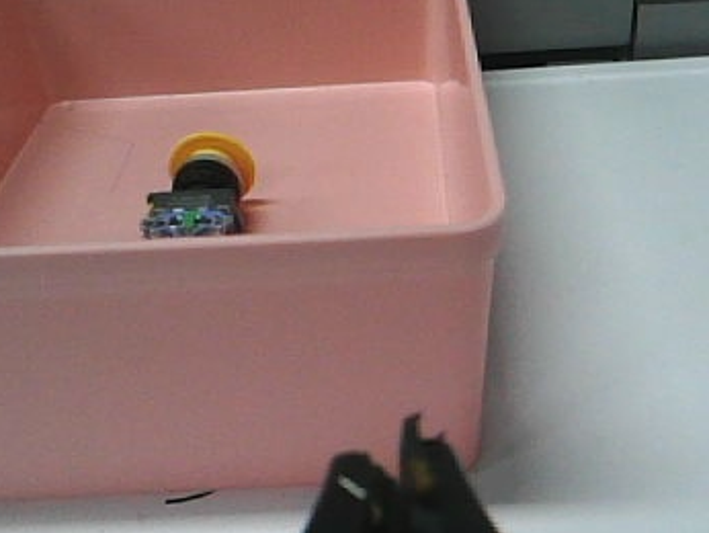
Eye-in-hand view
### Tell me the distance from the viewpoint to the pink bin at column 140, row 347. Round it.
approximately 29cm

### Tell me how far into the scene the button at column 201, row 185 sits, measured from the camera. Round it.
approximately 43cm

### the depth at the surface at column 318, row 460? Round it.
approximately 32cm

